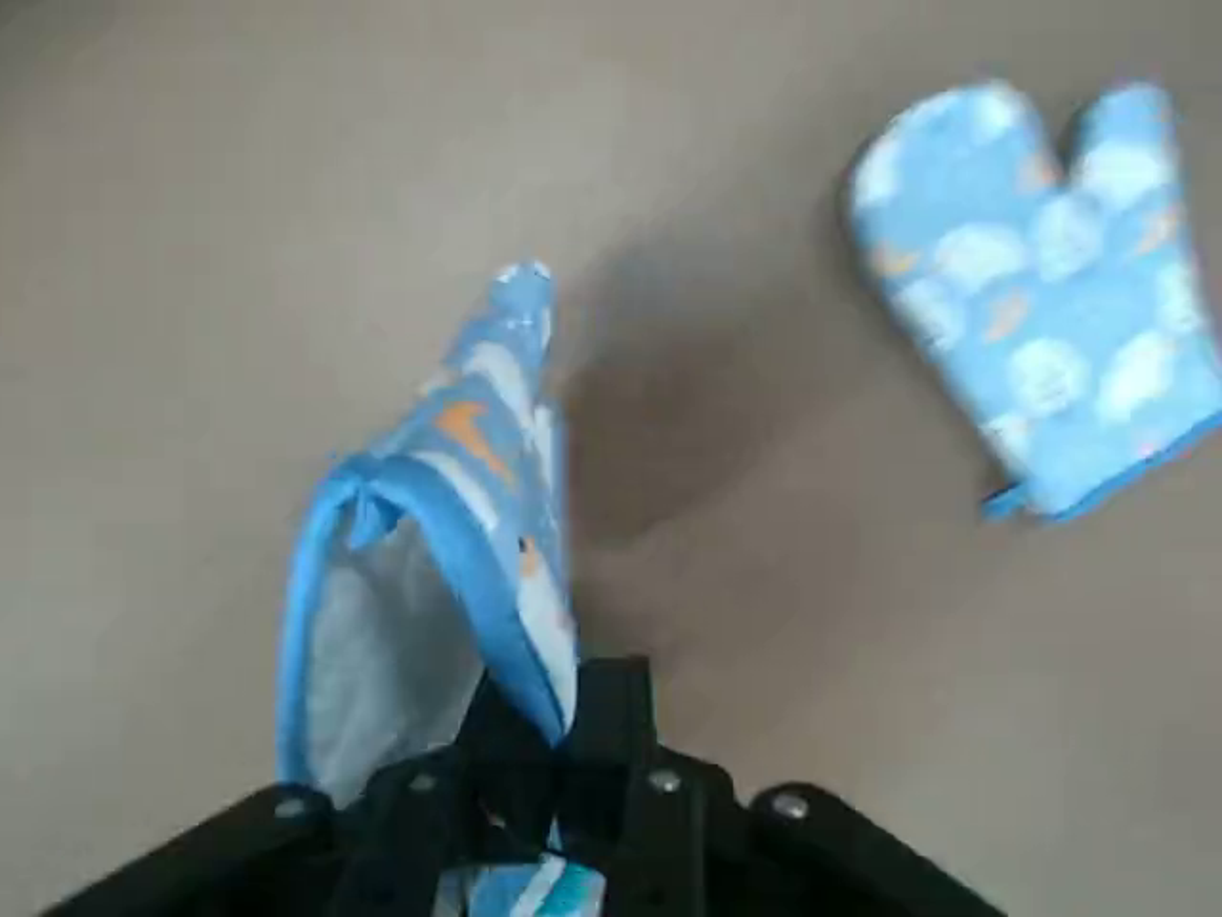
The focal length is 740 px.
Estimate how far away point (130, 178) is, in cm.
39.9
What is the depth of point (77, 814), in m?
0.51
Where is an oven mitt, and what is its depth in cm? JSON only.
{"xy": [1041, 285], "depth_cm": 41.8}
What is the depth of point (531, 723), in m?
0.12
